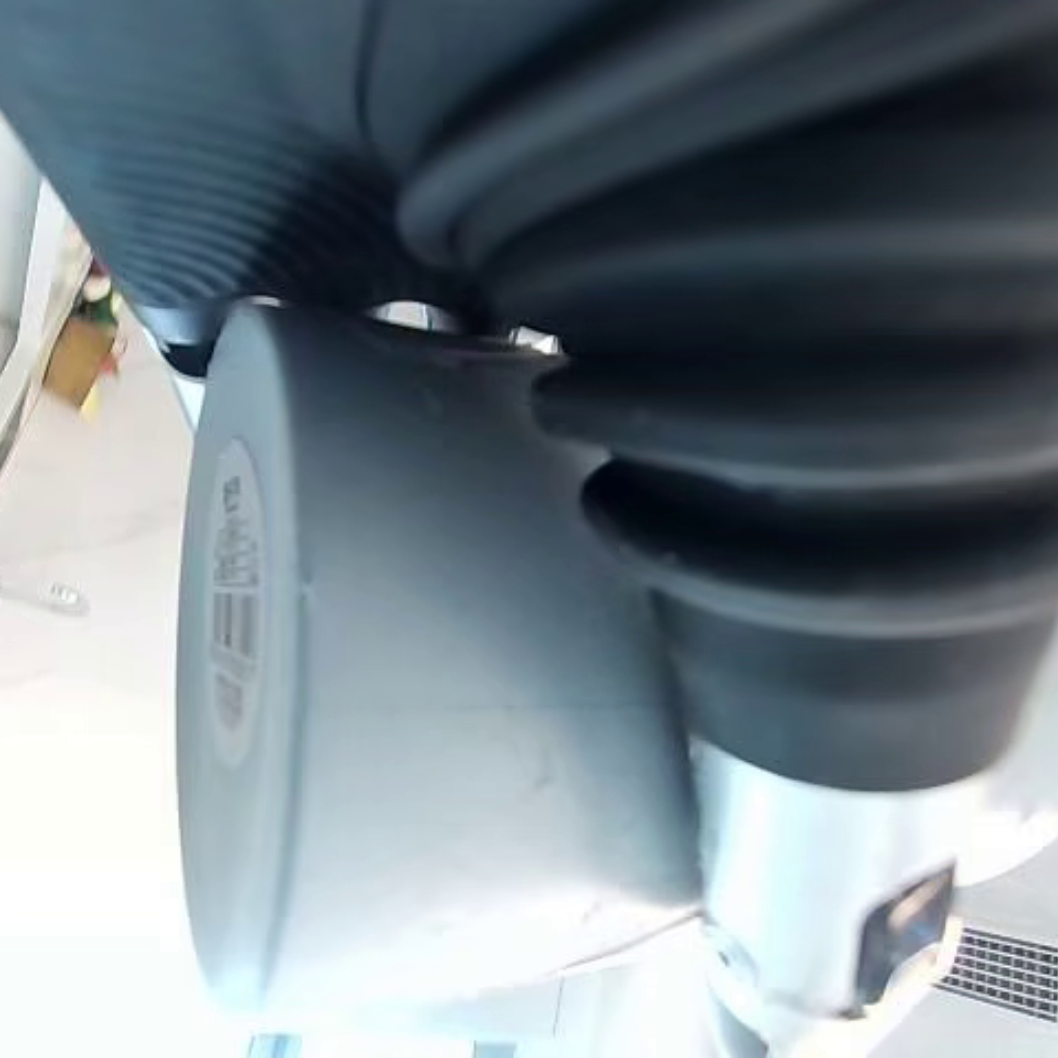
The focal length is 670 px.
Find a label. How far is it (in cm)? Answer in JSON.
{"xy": [234, 523], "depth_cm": 8.1}
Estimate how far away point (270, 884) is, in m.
0.062
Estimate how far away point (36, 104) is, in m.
0.062
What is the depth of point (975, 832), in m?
0.077
